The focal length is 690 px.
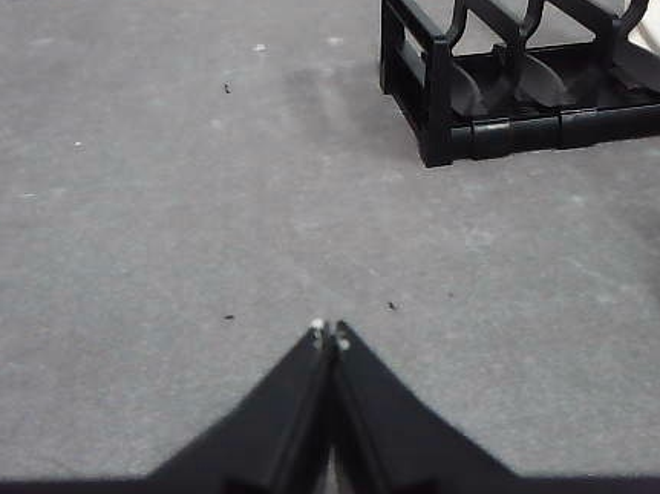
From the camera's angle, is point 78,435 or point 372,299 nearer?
point 78,435

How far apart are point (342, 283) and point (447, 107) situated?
5.09 inches

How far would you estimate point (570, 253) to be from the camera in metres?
0.34

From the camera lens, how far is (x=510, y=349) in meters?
0.29

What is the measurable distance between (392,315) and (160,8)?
0.46 m

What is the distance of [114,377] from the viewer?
28.5 centimetres

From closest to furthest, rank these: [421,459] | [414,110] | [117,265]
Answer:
[421,459]
[117,265]
[414,110]

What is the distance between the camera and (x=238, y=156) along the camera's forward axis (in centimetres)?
42.1

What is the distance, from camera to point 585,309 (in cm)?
30.9

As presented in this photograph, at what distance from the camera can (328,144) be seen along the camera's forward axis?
430 millimetres

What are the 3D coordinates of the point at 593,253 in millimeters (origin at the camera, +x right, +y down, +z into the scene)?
(128, 3, 339)

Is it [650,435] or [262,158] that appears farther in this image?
[262,158]

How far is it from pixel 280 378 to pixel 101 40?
1.801 feet

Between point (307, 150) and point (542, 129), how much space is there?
142 mm

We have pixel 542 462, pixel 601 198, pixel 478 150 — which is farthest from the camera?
pixel 478 150

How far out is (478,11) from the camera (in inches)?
17.01

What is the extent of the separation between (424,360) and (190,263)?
0.410 feet

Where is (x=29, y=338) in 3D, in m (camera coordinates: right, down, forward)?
(-0.129, 0.039, 0.303)

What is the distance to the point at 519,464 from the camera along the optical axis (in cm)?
24.9

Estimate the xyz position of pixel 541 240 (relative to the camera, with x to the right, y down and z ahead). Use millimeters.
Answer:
(105, -3, 348)

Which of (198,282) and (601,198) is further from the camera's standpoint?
(601,198)

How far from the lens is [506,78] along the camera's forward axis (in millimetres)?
419

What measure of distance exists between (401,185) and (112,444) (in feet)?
0.68
